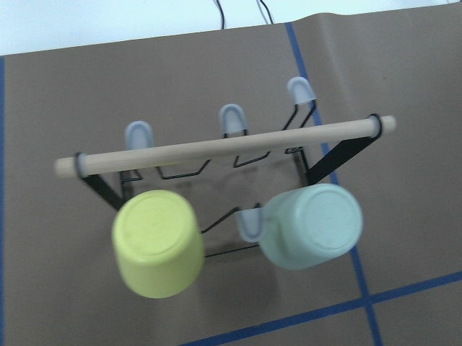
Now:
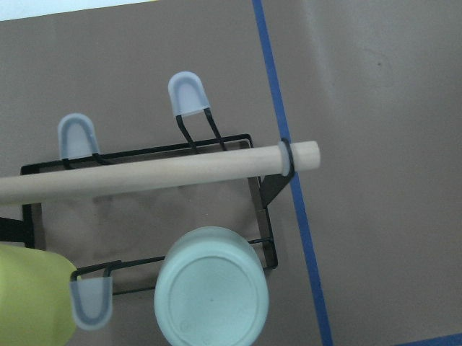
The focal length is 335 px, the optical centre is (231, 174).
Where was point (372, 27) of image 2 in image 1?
[376, 51]
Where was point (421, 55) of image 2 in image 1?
[413, 72]
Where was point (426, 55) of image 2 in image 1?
[416, 72]
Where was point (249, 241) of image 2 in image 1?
hidden
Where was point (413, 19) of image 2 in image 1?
[404, 45]
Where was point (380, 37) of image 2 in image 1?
[382, 59]
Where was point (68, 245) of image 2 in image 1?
hidden
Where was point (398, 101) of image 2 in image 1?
[400, 105]
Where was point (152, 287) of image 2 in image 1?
[230, 251]
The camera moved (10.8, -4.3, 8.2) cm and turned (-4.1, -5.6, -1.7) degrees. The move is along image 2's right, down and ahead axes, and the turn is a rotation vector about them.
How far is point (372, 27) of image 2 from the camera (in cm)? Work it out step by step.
In image 1: (376, 51)
Lens distortion: small
With the camera's turn undone = (376, 51) rotated by (4.1, 5.6, 1.7) degrees = (426, 21)
Disparity in x = 426 - 372 = 54 px
Pixels from centre = 426 - 231 = 195 px
Depth = (focal length × move right - pixels from centre × move ahead) / disparity = (335 × 10.8 - 195 × 8.2) / 54 = (3618 - 1599) / 54 = 2019 / 54 = 37.4 cm
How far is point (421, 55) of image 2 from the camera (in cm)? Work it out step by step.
In image 1: (413, 72)
Lens distortion: small
With the camera's turn undone = (413, 72) rotated by (4.1, 5.6, 1.7) degrees = (467, 44)
Disparity in x = 467 - 421 = 46 px
Pixels from centre = 467 - 231 = 236 px
Depth = (focal length × move right - pixels from centre × move ahead) / disparity = (335 × 10.8 - 236 × 8.2) / 46 = (3618 - 1935.2) / 46 = 1682.8 / 46 = 36.6 cm
